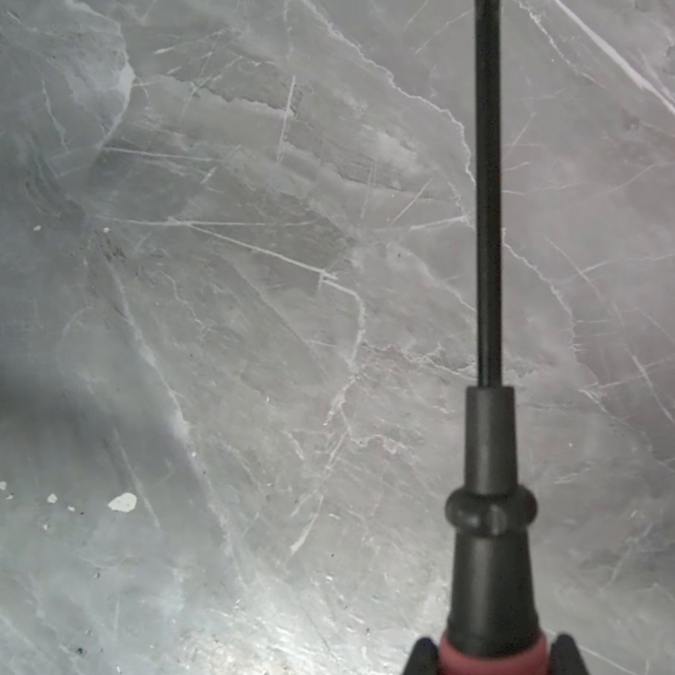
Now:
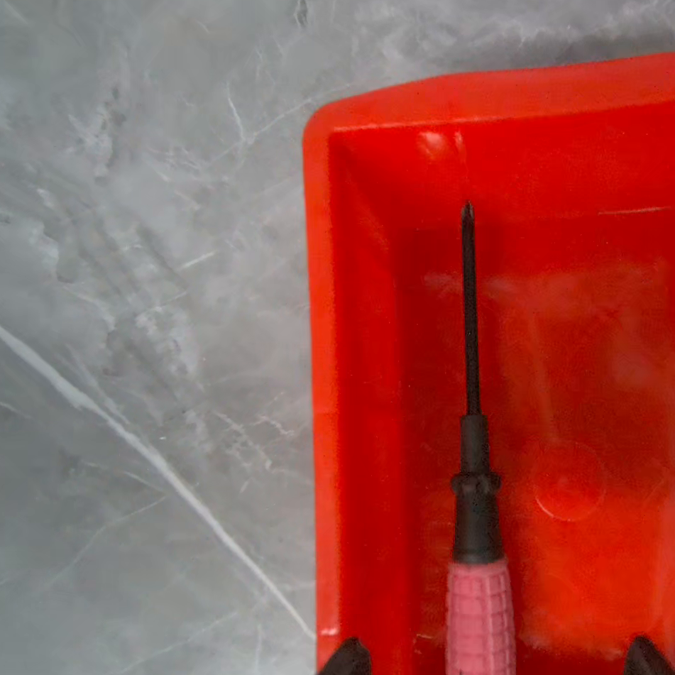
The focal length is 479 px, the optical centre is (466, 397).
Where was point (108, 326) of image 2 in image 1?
[670, 43]
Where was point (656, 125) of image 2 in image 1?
out of view
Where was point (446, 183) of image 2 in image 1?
out of view
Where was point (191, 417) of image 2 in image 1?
out of view
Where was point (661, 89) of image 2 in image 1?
out of view
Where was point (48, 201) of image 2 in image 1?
out of view
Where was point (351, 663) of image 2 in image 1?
on the gripper
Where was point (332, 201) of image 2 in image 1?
out of view
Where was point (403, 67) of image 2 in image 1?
out of view
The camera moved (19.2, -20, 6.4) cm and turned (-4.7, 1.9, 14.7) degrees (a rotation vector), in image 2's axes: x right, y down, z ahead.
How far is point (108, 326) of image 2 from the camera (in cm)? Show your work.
Same point in image 1: (670, 43)
Lens distortion: small, but non-square pixels can throw off triangulation
Depth by eye ≈ 18.7 cm
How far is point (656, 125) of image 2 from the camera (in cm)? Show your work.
Same point in image 1: out of view, so can't triangulate
Depth by eye ≈ 12.7 cm
